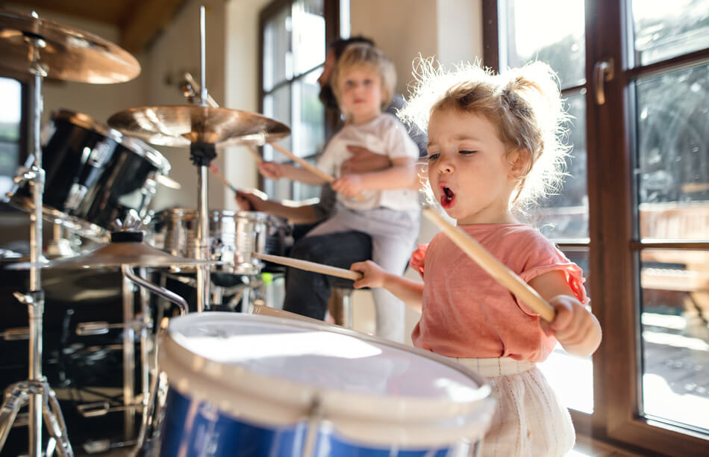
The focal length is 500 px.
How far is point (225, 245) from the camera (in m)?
1.335
